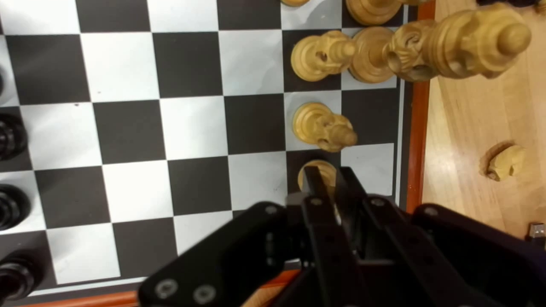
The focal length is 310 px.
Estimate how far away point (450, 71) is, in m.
0.13
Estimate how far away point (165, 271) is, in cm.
8.7
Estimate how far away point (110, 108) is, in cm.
19.5
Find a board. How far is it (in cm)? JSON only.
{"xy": [256, 122], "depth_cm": 21.1}
